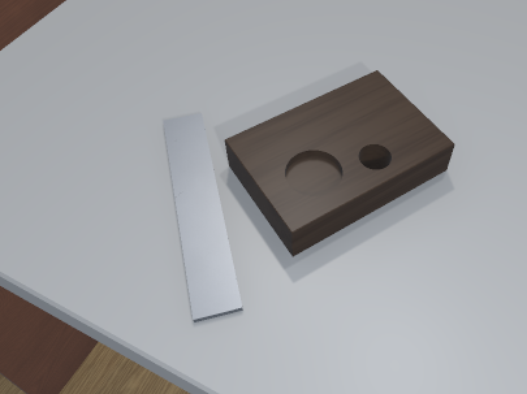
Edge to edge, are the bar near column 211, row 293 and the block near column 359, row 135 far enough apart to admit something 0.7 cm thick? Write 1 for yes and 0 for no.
1
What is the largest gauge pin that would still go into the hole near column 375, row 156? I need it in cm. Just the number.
2.1
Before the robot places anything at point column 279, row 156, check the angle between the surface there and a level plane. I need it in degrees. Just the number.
0
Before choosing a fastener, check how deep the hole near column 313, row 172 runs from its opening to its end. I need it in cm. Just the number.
0.6
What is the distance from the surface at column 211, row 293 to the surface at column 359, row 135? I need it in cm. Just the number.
13.3
